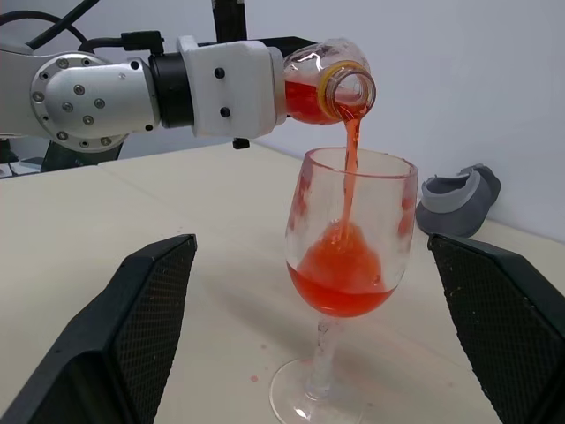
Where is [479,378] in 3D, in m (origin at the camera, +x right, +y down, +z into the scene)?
(0.046, 0.038, 0.078)

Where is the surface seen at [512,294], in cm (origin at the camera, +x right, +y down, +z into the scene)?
(4.6, 1.6, 6.7)

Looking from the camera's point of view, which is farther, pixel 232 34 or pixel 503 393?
pixel 232 34

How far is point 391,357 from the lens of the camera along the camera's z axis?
11.76 inches

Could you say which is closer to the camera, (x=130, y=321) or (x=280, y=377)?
(x=130, y=321)

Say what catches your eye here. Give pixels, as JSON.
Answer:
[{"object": "glass", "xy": [351, 238]}]

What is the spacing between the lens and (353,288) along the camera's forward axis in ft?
0.566

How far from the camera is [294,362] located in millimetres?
285

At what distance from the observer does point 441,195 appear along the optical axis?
0.471 m

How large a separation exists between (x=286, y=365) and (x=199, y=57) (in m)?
0.235

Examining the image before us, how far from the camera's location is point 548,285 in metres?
0.067

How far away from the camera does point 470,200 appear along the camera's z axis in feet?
1.496

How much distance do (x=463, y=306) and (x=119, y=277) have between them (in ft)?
0.260

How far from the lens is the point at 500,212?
561 millimetres

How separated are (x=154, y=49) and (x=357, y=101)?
13.3 centimetres

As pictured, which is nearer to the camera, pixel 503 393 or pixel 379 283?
pixel 503 393

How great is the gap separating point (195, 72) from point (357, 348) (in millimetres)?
255

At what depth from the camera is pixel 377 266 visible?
17.5 cm
